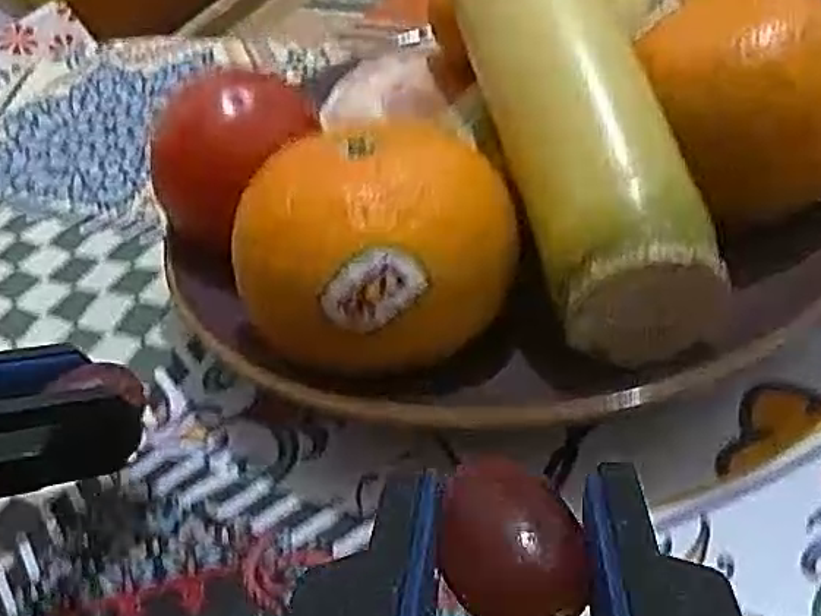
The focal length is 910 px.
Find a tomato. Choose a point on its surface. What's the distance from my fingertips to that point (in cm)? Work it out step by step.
Where the fingertips would meet: at (508, 524), depth ~ 12.9 cm
Tomato: at (221, 125), depth ~ 21.4 cm
Ahead = object depth - fingertip depth = 21.4 - 12.9 = 8.5 cm
Right of the fingertips ~ -7.0 cm
Down from the fingertips ~ -7.3 cm
Distance = sqrt(ahead**2 + right**2 + down**2) = sqrt(8.5**2 + (-7.0)**2 + (-7.3)**2) = 13.2 cm
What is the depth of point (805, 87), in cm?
19.6
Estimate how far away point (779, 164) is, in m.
0.202
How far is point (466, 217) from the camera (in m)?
0.179
